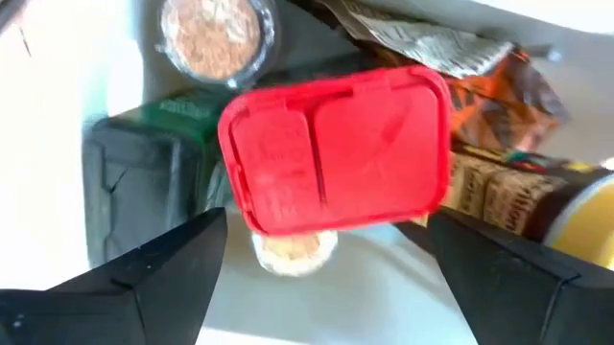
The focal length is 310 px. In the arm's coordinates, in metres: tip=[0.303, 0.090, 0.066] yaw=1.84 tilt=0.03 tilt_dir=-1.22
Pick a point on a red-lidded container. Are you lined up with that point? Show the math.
Red-lidded container: pixel (336, 161)
Spot straight below the gripper: (334, 222)
Error right in the image ≈ -0.001 m
Error up in the image ≈ 0.026 m
Image right, in the arm's axes = (cos(yaw), sin(yaw)) = (cos(1.84), sin(1.84)) = (-0.266, 0.964)
Image up, in the arm's axes = (-sin(yaw), cos(yaw)) = (-0.964, -0.266)
Move = error right × image right + error up × image up = -0.001 × (-0.266, 0.964) + 0.026 × (-0.964, -0.266) = (-0.025, -0.008) m
New position = tip + move = (0.303, 0.090) + (-0.025, -0.008) = (0.278, 0.082) m
Length of the move = √((-0.025)² + (-0.008)²) = 0.026 m
Lined up (within 0.02 m)? 0.026 ≥ 0.02, so no
